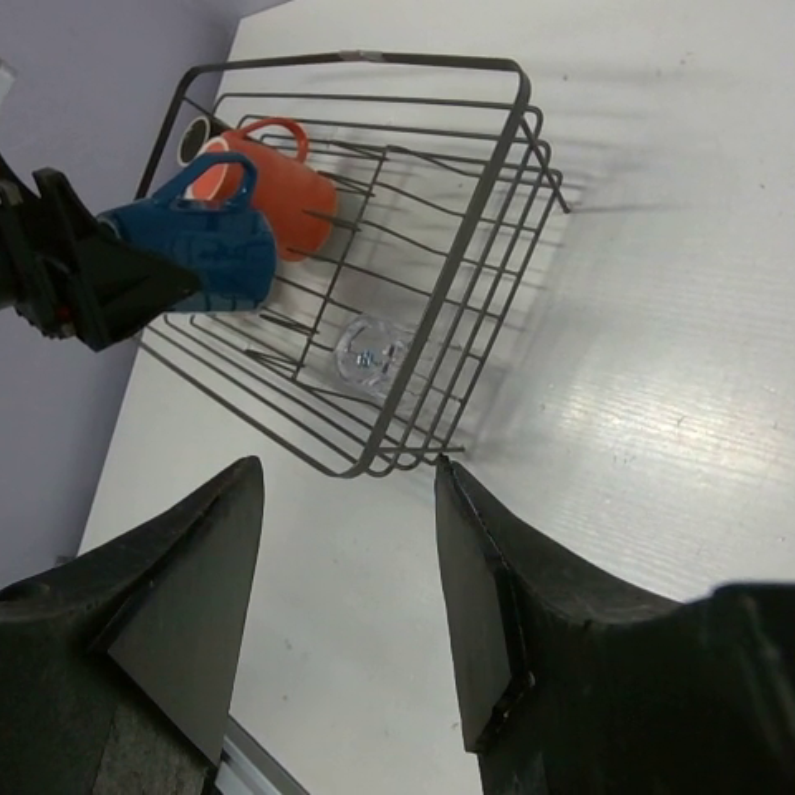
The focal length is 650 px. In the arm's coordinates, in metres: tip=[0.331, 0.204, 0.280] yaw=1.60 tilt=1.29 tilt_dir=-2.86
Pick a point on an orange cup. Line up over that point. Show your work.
Orange cup: pixel (292, 191)
Going straight down, the gripper lands at: (708, 550)
Error right in the picture ≈ -0.247 m
Error up in the picture ≈ 0.292 m
Picture right, in the arm's axes = (cos(yaw), sin(yaw)) = (cos(1.60), sin(1.60)) = (-0.029, 1.000)
Picture up, in the arm's axes = (-sin(yaw), cos(yaw)) = (-1.000, -0.029)
Move = error right × picture right + error up × picture up = -0.247 × (-0.029, 1.000) + 0.292 × (-1.000, -0.029) = (-0.285, -0.255) m
Target = tip + move = (0.331, 0.204) + (-0.285, -0.255) = (0.046, -0.051) m
Length of the move = √((-0.285)² + (-0.255)²) = 0.382 m
Lined up to begin with (within 0.02 m)? 0.382 ≥ 0.02, so no
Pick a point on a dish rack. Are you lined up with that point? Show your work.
Dish rack: pixel (449, 186)
Going straight down, the gripper lands at: (708, 550)
Error right in the picture ≈ -0.144 m
Error up in the picture ≈ 0.285 m
Picture right, in the arm's axes = (cos(yaw), sin(yaw)) = (cos(1.60), sin(1.60)) = (-0.029, 1.000)
Picture up, in the arm's axes = (-sin(yaw), cos(yaw)) = (-1.000, -0.029)
Move = error right × picture right + error up × picture up = -0.144 × (-0.029, 1.000) + 0.285 × (-1.000, -0.029) = (-0.281, -0.152) m
Target = tip + move = (0.331, 0.204) + (-0.281, -0.152) = (0.050, 0.052) m
Length of the move = √((-0.281)² + (-0.152)²) = 0.319 m
Lined up (within 0.02 m)? 0.319 ≥ 0.02, so no
